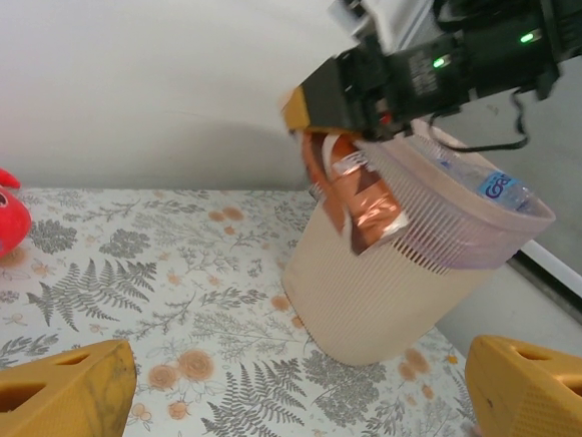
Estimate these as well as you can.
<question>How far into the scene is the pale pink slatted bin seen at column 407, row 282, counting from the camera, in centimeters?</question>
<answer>I'd estimate 47.0 centimeters.</answer>
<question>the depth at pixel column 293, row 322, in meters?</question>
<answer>Pixel column 293, row 322 sits about 0.575 meters away.</answer>
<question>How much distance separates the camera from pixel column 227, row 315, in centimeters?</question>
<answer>Roughly 53.0 centimeters.</answer>
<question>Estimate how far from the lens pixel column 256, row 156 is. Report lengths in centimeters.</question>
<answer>That's 86.0 centimeters.</answer>
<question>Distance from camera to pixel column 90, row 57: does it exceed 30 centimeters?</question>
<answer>Yes</answer>
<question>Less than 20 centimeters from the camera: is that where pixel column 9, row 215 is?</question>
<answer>No</answer>
